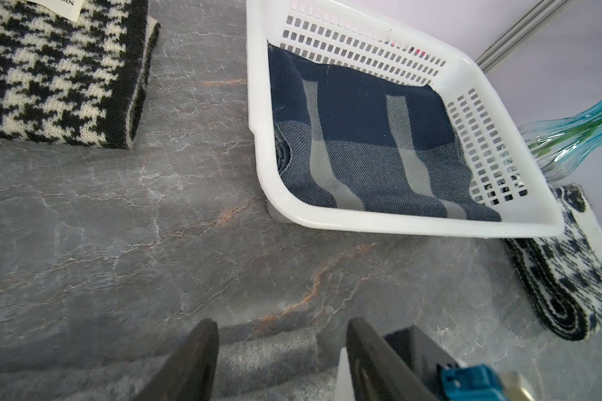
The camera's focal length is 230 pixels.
left or right of the gripper, the basket at [331, 33]? Measured against the claw, the basket at [331, 33] lies right.
What's the forward offset of the basket at [331, 33] from the fingertips along the tool axis? In the pointing direction, the distance still to close between the jaws and the basket at [331, 33] is 0.283 m.
Estimate the vertical offset, in the tool frame, from the end-effector axis to the basket at [331, 33]. The TCP, moving up or down in the tool frame to center on the basket at [331, 33], needs to go 0.135 m up.
